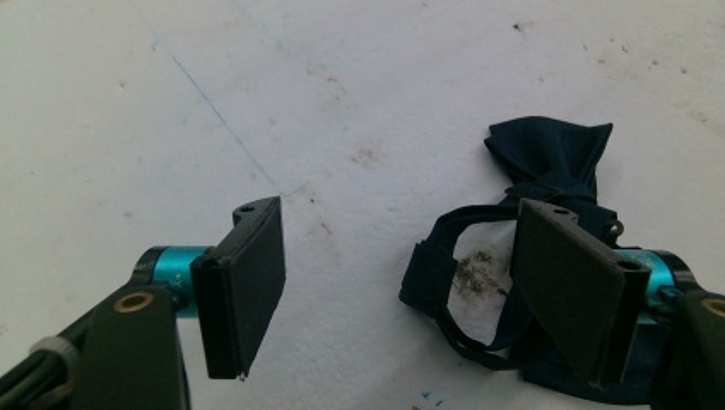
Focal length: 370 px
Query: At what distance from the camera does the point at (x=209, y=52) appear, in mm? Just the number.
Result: 221
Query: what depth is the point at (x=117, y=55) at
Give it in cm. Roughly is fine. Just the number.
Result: 22
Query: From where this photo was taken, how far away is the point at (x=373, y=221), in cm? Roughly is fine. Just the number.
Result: 16
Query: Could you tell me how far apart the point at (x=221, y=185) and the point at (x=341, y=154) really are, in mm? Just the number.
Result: 58
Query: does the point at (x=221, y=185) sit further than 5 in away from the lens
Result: yes
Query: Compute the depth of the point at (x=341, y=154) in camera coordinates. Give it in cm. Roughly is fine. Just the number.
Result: 18
